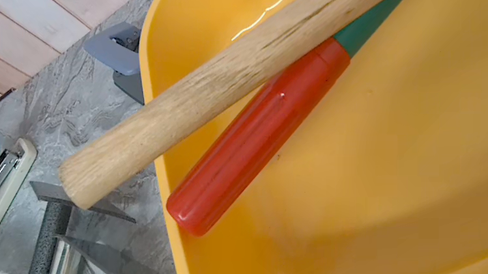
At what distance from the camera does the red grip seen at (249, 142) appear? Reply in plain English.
Depth: 210 millimetres.
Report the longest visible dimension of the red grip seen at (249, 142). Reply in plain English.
Approximately 111 millimetres.
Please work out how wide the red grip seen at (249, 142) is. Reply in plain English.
Around 25 millimetres across.
